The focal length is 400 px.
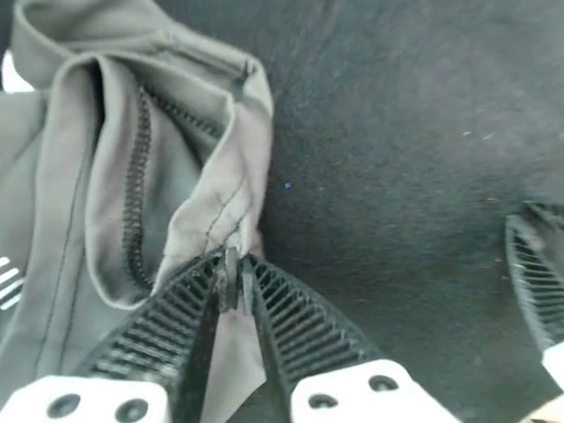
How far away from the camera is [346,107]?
0.592 ft

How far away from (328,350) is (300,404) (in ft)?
0.060

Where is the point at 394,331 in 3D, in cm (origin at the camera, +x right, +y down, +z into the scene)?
(5.5, 5.8, 19.5)

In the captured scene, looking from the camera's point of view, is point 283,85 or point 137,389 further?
point 283,85

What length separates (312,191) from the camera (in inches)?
7.42

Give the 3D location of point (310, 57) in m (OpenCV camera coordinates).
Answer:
(0.013, -0.069, 0.178)

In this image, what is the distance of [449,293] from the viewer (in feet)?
0.620

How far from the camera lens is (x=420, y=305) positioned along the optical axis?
0.191m

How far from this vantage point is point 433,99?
0.176 meters

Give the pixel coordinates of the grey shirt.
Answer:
(106,176)

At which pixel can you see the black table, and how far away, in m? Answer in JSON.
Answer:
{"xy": [397, 132], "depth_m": 0.180}

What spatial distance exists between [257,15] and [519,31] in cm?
11.2

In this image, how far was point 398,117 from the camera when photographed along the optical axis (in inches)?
7.03

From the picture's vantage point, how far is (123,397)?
0.238 ft

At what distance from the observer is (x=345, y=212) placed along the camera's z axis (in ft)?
0.617

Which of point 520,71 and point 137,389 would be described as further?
point 520,71

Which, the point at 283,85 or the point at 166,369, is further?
the point at 283,85

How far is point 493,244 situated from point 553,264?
0.025 meters
